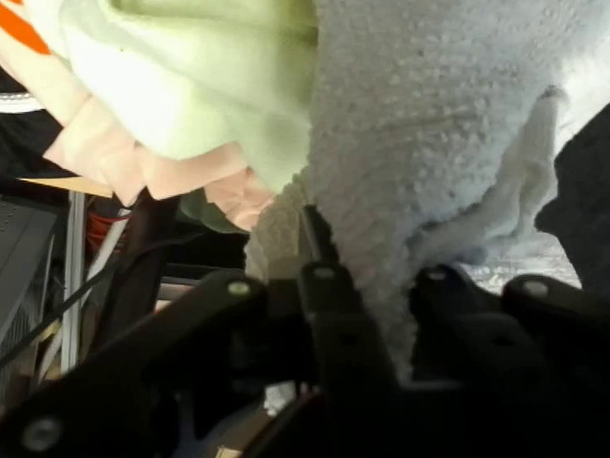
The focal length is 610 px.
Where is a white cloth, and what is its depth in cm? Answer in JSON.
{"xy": [186, 54], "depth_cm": 24.6}
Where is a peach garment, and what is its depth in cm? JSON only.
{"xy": [95, 150], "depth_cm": 37.1}
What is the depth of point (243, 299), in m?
0.115
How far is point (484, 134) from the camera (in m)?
0.141
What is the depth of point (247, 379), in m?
0.121
